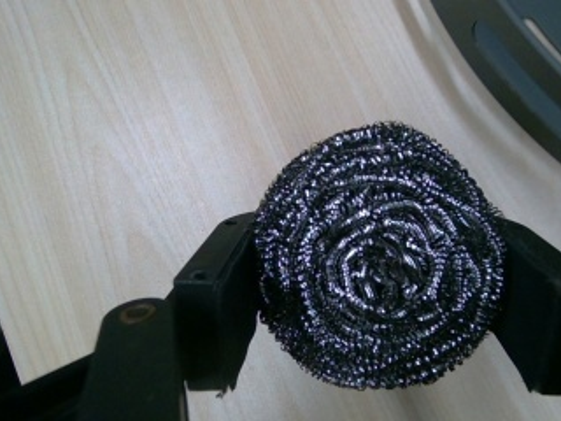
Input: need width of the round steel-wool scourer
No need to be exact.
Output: Around 5 cm across.
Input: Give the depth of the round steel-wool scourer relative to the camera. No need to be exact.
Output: That's 7 cm.
